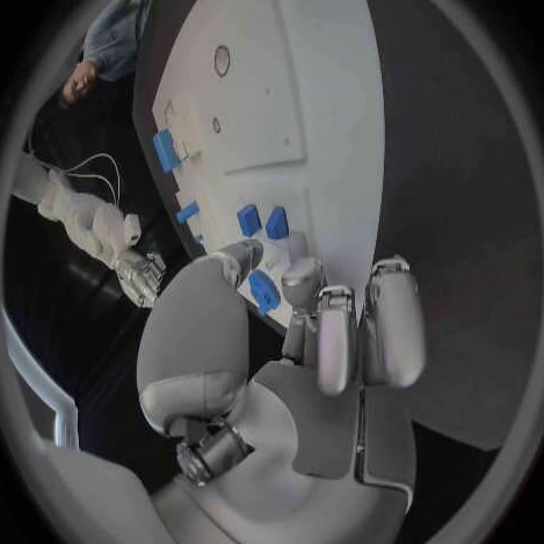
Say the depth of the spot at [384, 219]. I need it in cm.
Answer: Approximately 8.5 cm.
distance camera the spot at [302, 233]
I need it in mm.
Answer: It's 131 mm away.
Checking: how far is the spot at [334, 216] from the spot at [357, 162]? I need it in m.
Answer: ~0.037 m
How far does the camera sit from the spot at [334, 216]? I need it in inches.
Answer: It's 4.3 in away.
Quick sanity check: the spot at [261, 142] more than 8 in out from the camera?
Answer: no
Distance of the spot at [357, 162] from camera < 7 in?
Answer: yes
